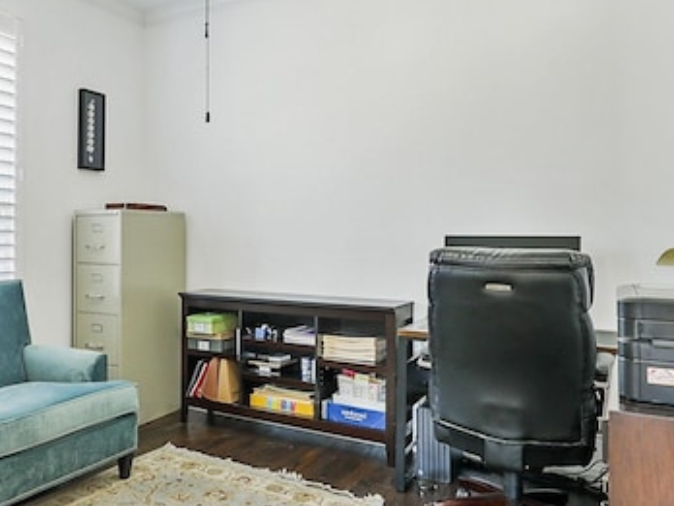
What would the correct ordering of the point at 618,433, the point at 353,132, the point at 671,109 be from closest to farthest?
the point at 618,433, the point at 671,109, the point at 353,132

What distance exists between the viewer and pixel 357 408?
3524 mm

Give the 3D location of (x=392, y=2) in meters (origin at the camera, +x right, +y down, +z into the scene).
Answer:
(0.30, -1.46, 3.76)

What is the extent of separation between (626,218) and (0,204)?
3.27 meters

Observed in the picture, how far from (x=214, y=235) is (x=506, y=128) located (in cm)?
195

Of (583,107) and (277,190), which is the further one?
(277,190)

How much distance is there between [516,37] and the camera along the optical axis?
3.52m

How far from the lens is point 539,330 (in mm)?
2332

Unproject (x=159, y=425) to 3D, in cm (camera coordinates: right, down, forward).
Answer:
(-112, 108, 388)

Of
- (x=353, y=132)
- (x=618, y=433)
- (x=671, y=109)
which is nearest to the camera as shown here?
(x=618, y=433)

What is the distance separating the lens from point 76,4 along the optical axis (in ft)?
12.7

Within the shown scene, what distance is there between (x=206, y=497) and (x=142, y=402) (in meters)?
1.19

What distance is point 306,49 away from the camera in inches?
157

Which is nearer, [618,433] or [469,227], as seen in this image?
[618,433]

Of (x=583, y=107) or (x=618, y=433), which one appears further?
(x=583, y=107)

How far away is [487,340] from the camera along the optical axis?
2.40m

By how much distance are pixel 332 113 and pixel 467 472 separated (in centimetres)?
212

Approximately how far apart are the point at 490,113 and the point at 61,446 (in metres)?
2.72

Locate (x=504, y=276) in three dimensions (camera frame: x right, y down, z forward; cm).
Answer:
(56, 8, 235)

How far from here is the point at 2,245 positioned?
133 inches

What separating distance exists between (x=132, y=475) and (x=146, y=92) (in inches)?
108

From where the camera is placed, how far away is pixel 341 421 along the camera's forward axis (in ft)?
11.6

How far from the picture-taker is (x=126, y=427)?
9.61ft
